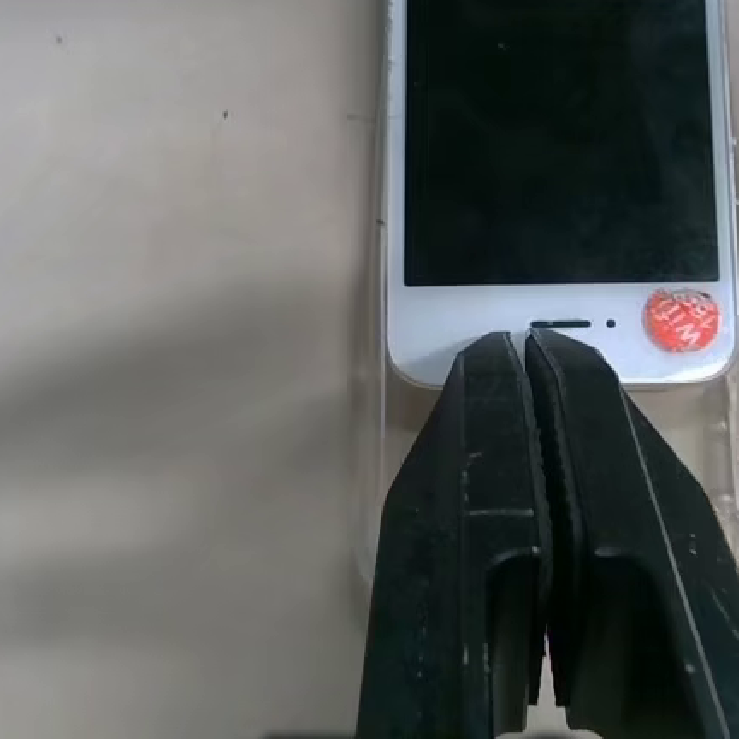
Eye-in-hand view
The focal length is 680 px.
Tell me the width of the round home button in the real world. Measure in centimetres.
Roughly 1.1cm.

